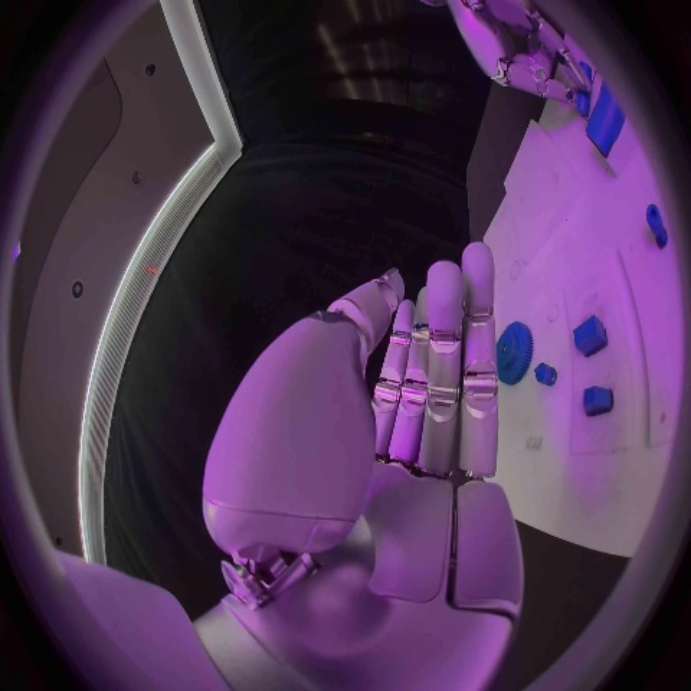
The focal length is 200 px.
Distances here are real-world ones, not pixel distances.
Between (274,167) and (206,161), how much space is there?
2.256ft

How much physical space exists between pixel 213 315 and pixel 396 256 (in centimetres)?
87.2

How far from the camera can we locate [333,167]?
939 millimetres

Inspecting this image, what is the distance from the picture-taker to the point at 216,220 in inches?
39.68

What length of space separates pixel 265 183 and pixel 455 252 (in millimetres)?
1135

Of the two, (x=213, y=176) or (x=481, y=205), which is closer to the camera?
(x=481, y=205)

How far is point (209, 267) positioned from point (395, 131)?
1227 millimetres

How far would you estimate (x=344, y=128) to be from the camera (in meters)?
0.938

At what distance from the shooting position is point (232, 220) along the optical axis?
3.194 ft

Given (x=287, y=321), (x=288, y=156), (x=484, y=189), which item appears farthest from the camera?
(x=288, y=156)

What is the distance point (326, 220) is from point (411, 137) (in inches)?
26.50

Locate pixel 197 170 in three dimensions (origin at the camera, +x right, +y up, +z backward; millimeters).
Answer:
(-1181, 1106, -1032)

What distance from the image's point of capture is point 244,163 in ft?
3.764

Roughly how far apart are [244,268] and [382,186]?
2.516ft

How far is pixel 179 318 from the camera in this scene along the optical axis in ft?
2.761

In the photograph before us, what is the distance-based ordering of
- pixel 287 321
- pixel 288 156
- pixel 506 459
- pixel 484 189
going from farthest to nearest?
pixel 288 156 > pixel 287 321 > pixel 484 189 > pixel 506 459

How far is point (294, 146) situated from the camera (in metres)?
1.056

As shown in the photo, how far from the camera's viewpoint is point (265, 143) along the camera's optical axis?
1123 mm

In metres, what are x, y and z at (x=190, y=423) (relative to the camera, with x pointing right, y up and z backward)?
(-0.721, -0.286, -0.701)

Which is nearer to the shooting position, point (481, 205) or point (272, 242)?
point (481, 205)

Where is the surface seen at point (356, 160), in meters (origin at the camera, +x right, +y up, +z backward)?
(0.046, 0.850, -0.933)

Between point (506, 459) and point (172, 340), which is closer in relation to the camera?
point (506, 459)

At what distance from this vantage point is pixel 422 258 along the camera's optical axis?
755 millimetres
